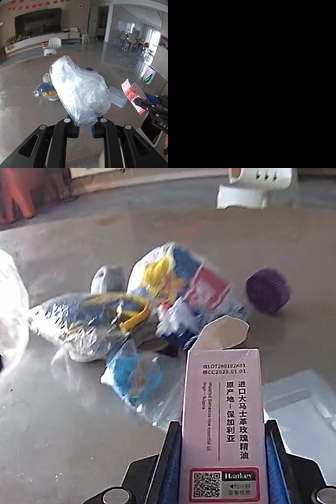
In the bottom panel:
Q1. Point (161, 260) or point (53, 202), farther from camera?
A1. point (53, 202)

Q2. Point (12, 201) or point (273, 357), farther from camera?
A2. point (12, 201)

Q3. Point (322, 327) or point (187, 454), farther from camera?
A3. point (322, 327)

Q4. How much distance separates the camera from point (256, 342), in millimetres? A rough figure will do. Say it as you would aloud.
A4. three hundred twenty-one millimetres

Q5. Give the 3D distance separating point (273, 357) and point (53, 202). Answer in millimetres. A rough figure will do. Say it as you would aloud.
A5. three thousand three hundred forty-nine millimetres

